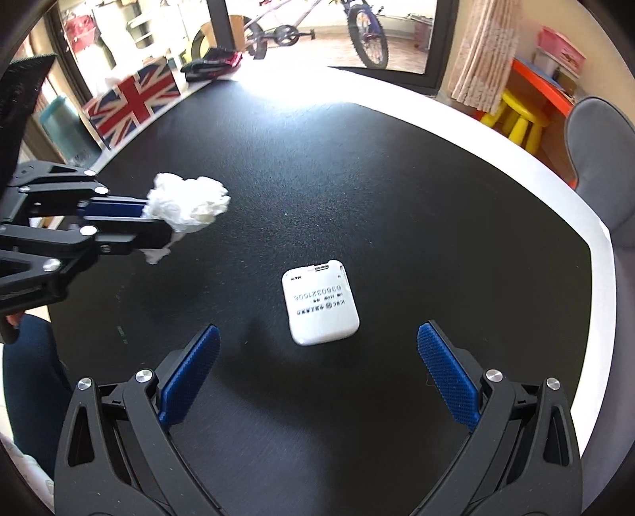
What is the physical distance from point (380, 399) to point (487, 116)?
4.281ft

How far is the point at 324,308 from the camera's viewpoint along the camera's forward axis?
139mm

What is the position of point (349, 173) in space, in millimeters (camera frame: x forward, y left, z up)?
(198, -27, 71)

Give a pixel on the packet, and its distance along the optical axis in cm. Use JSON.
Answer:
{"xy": [320, 306], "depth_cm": 13.9}

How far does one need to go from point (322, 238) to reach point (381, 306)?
0.203 feet

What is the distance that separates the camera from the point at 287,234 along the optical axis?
6.86 inches

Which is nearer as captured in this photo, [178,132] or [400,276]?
[400,276]

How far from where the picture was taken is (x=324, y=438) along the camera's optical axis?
113 millimetres

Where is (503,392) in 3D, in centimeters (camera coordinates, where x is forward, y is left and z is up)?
(5.4, -6.1, -4.5)

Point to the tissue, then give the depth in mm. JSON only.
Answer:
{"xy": [187, 206], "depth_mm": 103}

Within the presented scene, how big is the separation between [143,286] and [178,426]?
0.368 feet

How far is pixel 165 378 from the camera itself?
0.07 m

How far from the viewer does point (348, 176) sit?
0.645 feet

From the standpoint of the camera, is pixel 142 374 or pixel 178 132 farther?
pixel 178 132

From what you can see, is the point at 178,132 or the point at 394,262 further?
the point at 178,132

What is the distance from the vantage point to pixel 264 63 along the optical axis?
34.9 centimetres

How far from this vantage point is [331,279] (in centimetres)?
14.6

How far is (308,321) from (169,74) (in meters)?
0.45

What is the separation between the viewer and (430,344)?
9.7cm
